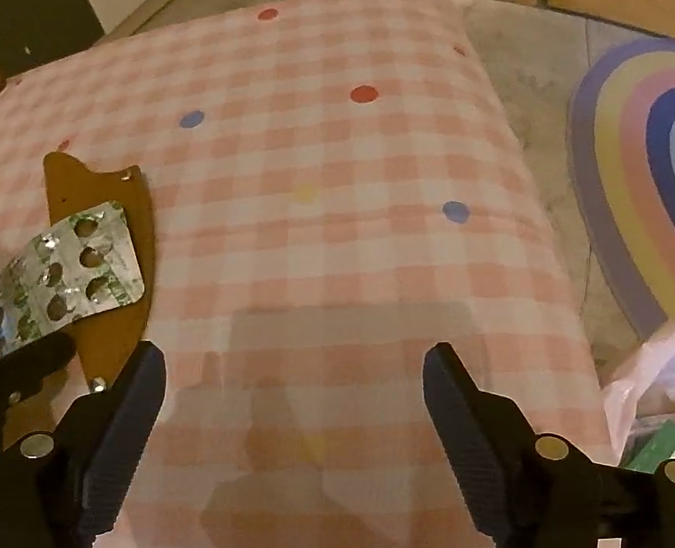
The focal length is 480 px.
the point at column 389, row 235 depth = 195 mm
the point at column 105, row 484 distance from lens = 74 mm
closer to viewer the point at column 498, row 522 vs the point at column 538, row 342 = The point at column 498, row 522
